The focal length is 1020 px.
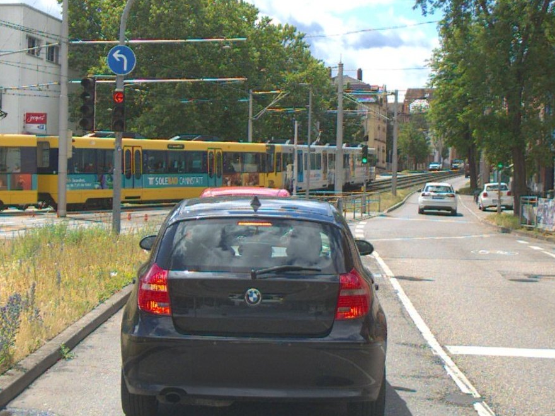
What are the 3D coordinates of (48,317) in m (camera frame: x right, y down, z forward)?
(-2.30, 1.05, 10.07)

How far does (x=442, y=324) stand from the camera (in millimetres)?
11871

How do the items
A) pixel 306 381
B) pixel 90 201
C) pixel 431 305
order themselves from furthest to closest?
pixel 90 201
pixel 431 305
pixel 306 381

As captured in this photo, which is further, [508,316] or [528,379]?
[508,316]

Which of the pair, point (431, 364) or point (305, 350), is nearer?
point (305, 350)

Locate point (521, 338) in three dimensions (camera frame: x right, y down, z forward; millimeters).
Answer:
(2482, 1275, 10661)

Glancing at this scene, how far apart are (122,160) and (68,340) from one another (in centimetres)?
4150

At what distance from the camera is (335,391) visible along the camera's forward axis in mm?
6054

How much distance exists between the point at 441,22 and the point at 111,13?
3926 cm

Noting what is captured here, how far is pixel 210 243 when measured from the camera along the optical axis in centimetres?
760

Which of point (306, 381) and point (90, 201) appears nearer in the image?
point (306, 381)

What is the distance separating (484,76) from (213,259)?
3520cm

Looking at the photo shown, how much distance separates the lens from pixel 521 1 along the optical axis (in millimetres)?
38277

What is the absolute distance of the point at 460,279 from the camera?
1727 centimetres

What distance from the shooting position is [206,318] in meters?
6.02

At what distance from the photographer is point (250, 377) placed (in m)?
6.08

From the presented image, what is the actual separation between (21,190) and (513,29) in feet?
72.4

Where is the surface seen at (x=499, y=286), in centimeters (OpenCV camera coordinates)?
(342, 116, 1612)

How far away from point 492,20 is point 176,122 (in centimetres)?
3818

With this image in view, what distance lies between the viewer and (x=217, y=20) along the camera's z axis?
7701 centimetres

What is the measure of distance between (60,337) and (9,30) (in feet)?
208

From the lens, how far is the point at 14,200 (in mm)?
45064

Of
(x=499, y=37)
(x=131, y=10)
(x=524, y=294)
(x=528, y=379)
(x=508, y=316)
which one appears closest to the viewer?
(x=528, y=379)
